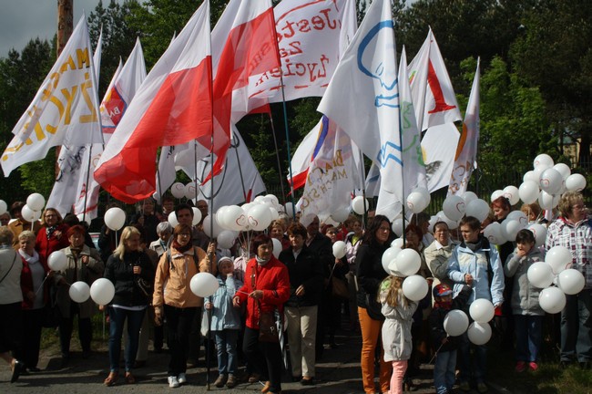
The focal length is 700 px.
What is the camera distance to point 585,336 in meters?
7.77

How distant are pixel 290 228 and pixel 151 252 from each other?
1.84 metres

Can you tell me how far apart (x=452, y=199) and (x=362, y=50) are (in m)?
2.42

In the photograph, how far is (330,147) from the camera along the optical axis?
376 inches

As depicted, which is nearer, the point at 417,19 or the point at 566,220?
the point at 566,220

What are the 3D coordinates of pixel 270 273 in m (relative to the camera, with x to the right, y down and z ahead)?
(-0.27, 0.81, 7.41)

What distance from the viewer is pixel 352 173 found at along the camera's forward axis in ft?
31.7

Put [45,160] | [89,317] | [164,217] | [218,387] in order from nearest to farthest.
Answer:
1. [218,387]
2. [89,317]
3. [164,217]
4. [45,160]

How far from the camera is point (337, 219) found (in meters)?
10.6

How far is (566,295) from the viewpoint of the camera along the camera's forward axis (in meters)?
7.99

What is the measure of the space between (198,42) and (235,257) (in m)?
2.74

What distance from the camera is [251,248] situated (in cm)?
838

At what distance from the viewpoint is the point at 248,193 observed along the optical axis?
11852 mm

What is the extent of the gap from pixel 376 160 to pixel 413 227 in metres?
1.07

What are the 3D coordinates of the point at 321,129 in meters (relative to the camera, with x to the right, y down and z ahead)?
(0.37, -0.99, 10.38)

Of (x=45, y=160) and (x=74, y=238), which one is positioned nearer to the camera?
(x=74, y=238)

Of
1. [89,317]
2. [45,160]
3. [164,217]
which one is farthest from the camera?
[45,160]

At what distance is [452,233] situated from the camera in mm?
9555

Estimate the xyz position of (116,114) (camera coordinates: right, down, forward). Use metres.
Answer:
(-3.17, -1.45, 12.34)

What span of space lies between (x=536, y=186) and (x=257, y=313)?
15.1ft

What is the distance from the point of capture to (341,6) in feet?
34.5

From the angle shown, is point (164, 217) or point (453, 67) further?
point (453, 67)

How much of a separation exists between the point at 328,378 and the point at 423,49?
596cm
